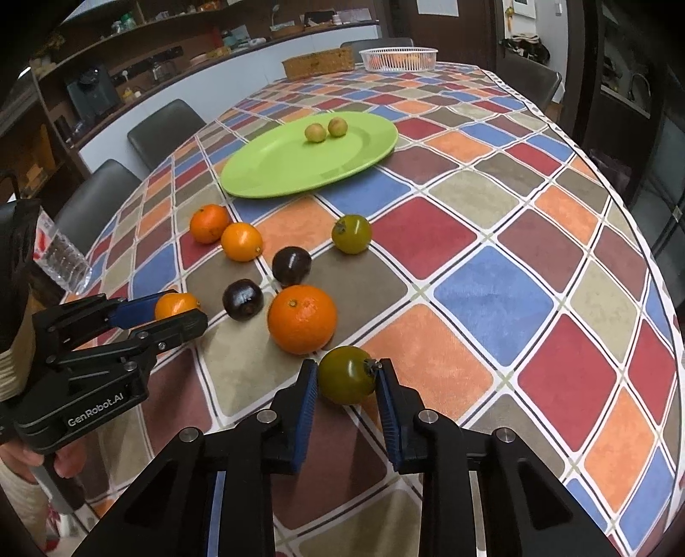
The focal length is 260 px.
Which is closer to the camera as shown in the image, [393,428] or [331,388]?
[393,428]

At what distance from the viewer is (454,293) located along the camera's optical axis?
159 mm

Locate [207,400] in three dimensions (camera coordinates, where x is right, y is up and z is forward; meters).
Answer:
(-0.091, -0.069, 0.146)

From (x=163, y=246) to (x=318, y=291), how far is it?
238 millimetres

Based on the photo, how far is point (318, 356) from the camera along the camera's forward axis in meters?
0.15

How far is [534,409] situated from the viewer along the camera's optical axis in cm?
11.0

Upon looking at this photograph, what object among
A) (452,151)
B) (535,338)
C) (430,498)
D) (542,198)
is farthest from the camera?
(452,151)

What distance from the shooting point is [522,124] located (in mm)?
297

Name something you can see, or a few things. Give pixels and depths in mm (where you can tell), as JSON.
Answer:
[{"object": "green tomato", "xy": [347, 380], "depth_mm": 107}, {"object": "clear plastic bottle", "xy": [60, 257]}]

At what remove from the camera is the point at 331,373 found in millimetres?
111

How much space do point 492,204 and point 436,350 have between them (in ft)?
0.48

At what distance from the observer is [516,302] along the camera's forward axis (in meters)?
0.15

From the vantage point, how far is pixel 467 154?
0.25m

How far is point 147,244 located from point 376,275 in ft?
0.99

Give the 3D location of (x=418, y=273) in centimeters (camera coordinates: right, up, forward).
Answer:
(4.8, 1.4, 17.2)

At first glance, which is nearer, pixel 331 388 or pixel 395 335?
pixel 331 388

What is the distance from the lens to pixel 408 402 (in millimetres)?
83

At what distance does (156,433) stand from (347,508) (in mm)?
143
